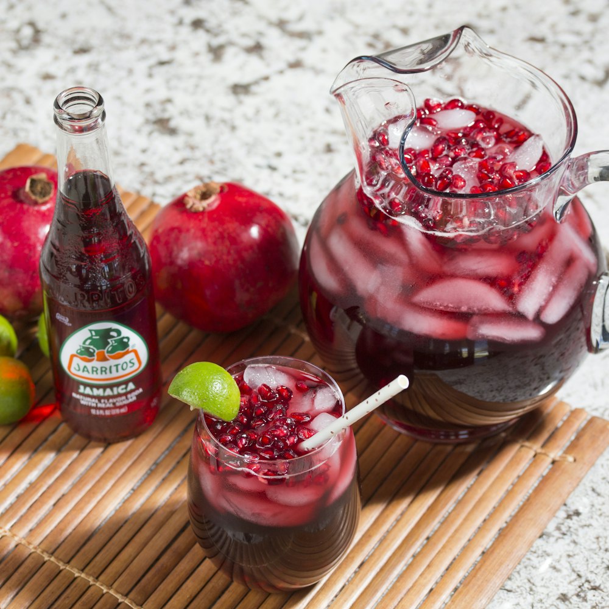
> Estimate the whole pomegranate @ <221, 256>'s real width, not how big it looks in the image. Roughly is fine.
4 inches.
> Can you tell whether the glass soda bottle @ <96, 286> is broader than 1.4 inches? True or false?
True.
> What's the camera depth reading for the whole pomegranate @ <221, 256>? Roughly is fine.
37 inches.
